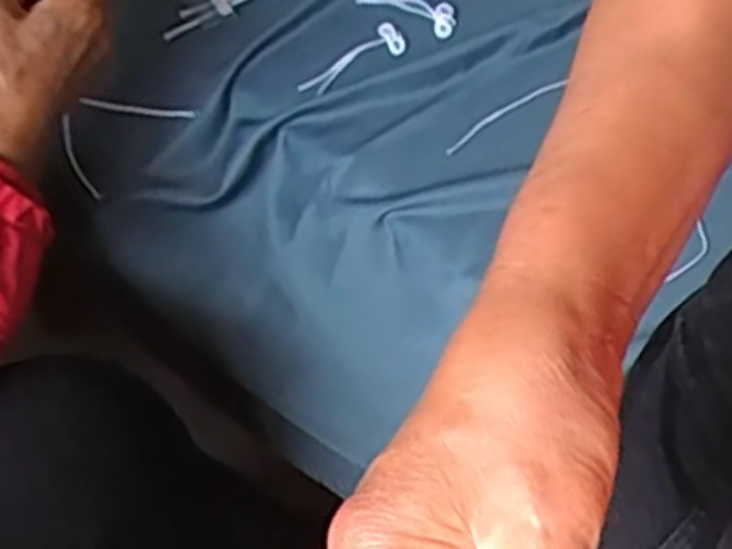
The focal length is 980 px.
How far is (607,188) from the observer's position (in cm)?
29.4

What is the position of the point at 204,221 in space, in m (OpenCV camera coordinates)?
(-0.113, -0.038, 0.732)

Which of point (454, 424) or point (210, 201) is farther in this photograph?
point (210, 201)

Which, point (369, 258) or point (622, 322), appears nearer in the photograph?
point (622, 322)

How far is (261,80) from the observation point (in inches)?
28.75

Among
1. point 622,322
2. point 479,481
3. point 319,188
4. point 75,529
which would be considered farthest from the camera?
point 319,188

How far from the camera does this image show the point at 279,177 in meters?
0.734

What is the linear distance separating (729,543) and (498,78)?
413 mm

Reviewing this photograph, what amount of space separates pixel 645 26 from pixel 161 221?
46.6cm

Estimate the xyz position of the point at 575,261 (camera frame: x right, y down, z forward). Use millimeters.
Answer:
(61, -4, 282)

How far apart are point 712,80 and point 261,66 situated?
1.524 feet

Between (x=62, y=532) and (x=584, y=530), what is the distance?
0.409m

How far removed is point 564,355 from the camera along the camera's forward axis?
0.871 ft

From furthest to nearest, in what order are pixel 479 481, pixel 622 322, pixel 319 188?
1. pixel 319 188
2. pixel 622 322
3. pixel 479 481

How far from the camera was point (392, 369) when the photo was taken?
775 mm

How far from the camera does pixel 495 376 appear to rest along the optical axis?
0.267 m

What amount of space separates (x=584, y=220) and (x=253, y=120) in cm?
46.6

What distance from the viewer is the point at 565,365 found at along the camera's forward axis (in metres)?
0.264

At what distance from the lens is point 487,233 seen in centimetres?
66.8

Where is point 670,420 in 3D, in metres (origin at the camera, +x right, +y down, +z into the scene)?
(0.146, 0.071, 0.458)

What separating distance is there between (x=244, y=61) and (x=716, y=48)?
1.547 feet

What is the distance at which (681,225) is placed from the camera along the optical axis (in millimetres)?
318
